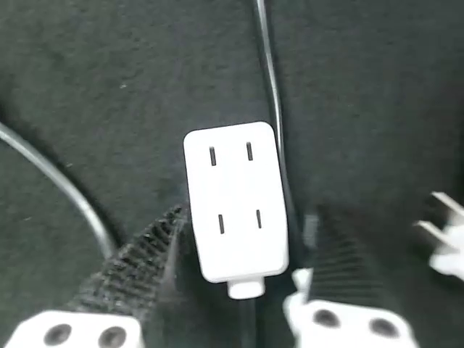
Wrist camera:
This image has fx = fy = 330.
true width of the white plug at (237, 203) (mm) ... 30
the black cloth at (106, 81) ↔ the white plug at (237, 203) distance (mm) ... 72
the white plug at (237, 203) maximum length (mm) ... 55
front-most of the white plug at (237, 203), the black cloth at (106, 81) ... white plug
